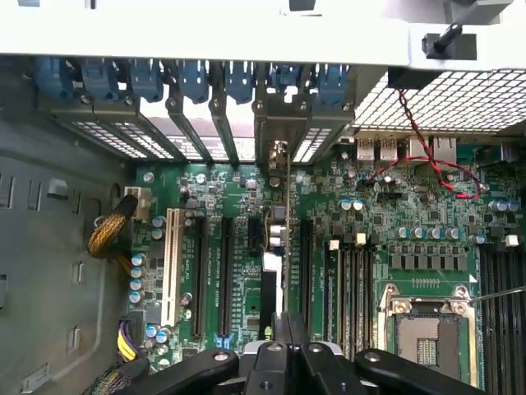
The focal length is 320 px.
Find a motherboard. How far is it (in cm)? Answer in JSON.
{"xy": [379, 255], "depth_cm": 25.4}
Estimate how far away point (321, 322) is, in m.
0.249
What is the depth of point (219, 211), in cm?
25.6
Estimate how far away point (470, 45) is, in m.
0.112
